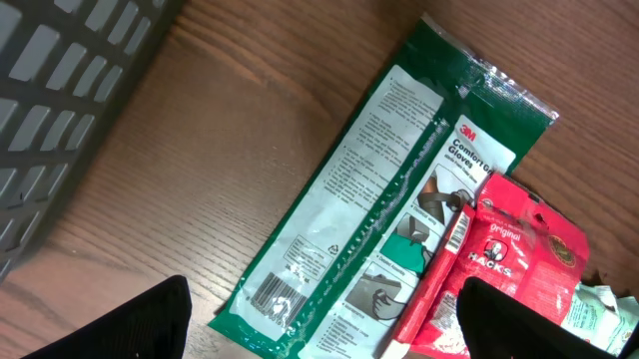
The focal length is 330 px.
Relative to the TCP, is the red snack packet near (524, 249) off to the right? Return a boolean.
true

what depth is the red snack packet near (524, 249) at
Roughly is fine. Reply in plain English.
That's 25 centimeters.

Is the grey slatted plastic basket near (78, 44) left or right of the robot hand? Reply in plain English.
Left!

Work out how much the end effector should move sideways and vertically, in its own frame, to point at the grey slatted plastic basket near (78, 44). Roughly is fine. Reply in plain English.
The sideways and vertical offset from the gripper's axis to the grey slatted plastic basket near (78, 44) is 12 centimeters to the left and 6 centimeters up.

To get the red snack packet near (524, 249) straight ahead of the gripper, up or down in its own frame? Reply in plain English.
In the gripper frame, pointing straight at the red snack packet near (524, 249) requires the gripper to move down.

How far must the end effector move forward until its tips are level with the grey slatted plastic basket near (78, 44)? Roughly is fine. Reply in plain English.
The grey slatted plastic basket near (78, 44) is 10 centimeters ahead.

